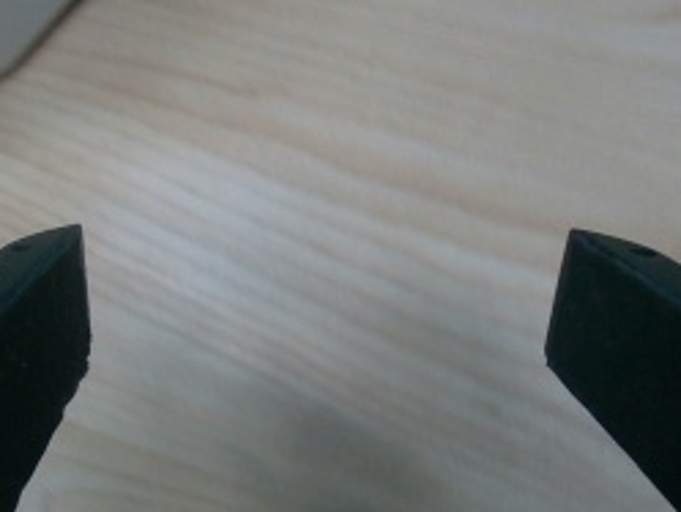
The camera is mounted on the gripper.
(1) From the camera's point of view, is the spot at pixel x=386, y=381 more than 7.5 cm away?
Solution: Yep.
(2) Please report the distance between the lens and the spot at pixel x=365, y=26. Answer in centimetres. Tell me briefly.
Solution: Maybe 21.1 cm.
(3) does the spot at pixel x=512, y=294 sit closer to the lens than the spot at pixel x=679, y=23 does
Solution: Yep.
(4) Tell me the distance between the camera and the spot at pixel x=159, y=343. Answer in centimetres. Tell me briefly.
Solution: It's about 14.5 cm away.
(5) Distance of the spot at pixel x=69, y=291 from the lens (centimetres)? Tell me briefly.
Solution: The camera is 8.2 cm from the spot at pixel x=69, y=291.
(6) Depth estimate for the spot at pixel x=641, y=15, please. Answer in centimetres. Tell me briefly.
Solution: Roughly 22.1 cm from the viewpoint.
